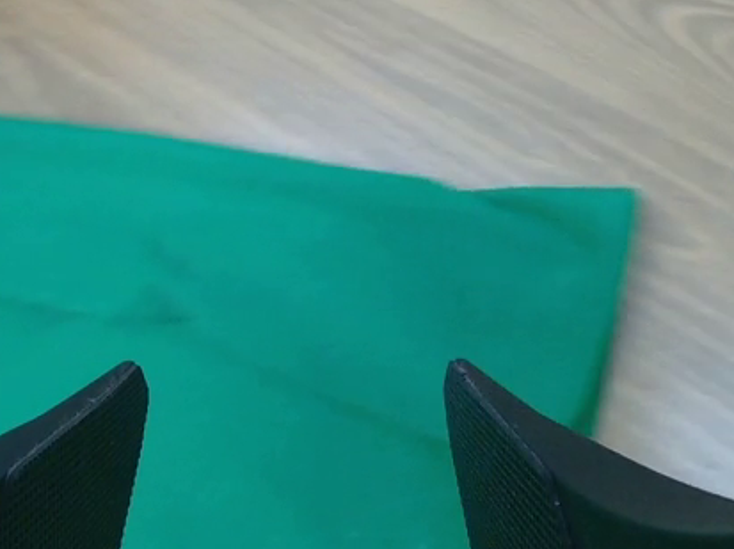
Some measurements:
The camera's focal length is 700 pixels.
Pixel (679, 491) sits 82 millimeters from the camera.
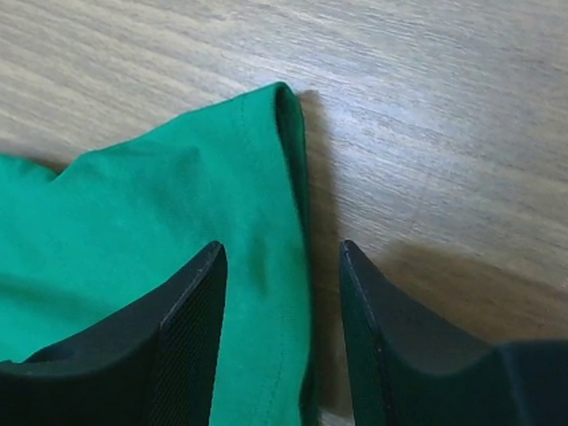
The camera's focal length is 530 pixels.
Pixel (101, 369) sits 65 millimeters from the camera.
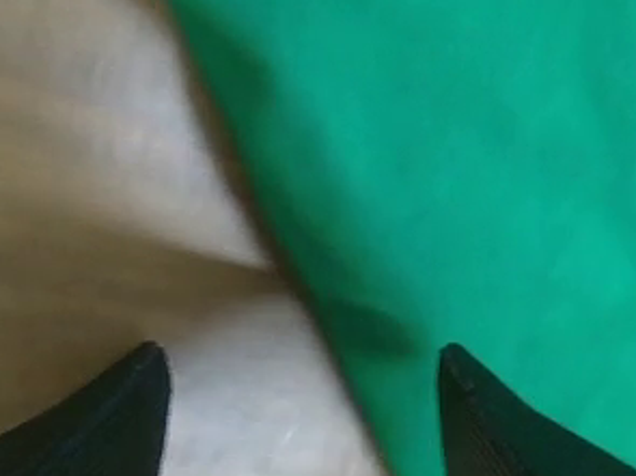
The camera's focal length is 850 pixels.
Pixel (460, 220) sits 164 millimeters from the camera.
